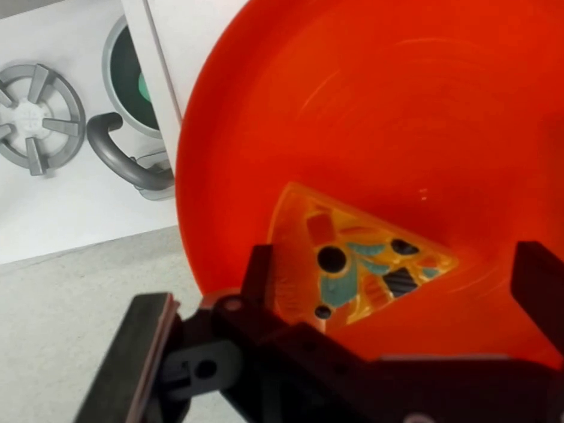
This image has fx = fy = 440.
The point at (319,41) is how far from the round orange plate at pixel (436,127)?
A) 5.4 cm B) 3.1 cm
A)
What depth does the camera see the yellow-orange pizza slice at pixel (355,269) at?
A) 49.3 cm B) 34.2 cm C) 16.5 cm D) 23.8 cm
C)
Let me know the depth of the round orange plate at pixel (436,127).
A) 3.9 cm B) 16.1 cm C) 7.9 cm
B)
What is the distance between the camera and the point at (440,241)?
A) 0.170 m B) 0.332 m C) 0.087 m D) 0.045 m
A)
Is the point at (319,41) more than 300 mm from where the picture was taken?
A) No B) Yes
A)
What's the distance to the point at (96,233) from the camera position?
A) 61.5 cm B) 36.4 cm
A)
